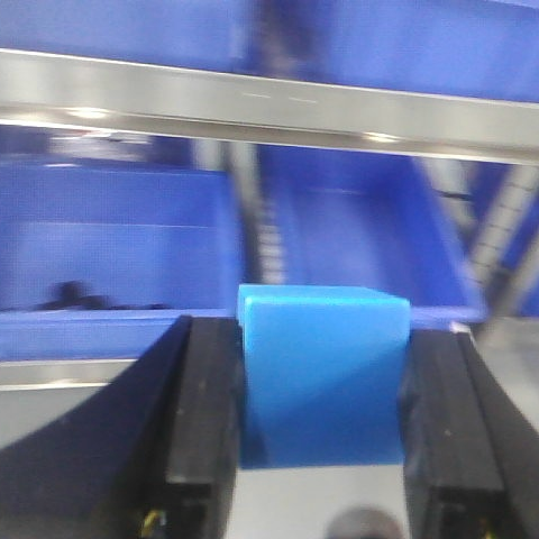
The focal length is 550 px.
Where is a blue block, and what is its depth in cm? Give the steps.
Pixel: (322, 359)
Opposite edges: (323, 286), (328, 465)
Span in pixels = sqrt((328 - 323)**2 + (465 - 286)**2) = 179 px
Actual span ~ 3.7 cm
Depth = focal length * actual span / span in pixels = 550 * 3.7 / 179 = 11.4 cm
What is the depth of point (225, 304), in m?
0.979
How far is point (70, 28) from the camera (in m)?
0.614
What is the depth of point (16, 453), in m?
0.067
